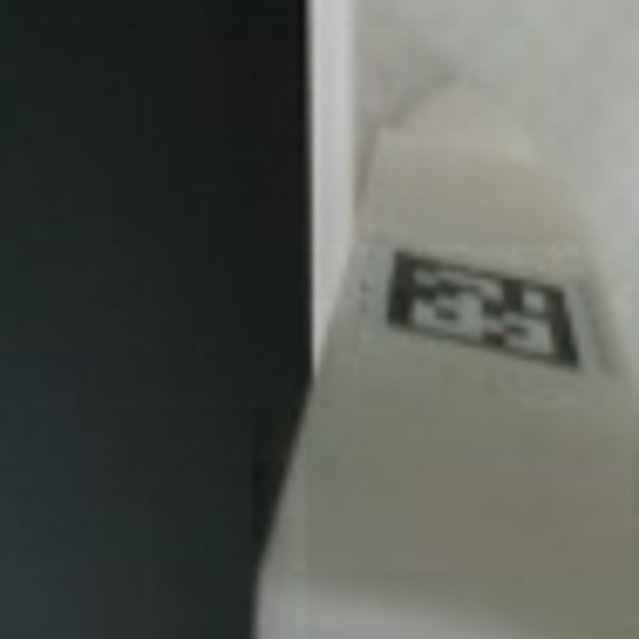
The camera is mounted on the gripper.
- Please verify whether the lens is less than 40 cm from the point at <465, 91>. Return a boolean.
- True
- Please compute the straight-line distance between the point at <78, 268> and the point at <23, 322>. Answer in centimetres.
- About 1.2 cm
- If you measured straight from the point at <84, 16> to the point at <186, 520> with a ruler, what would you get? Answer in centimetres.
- About 5.8 cm
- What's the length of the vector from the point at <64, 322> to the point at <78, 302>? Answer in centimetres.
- About 0.4 cm
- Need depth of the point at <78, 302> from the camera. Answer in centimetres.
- About 21.2 cm
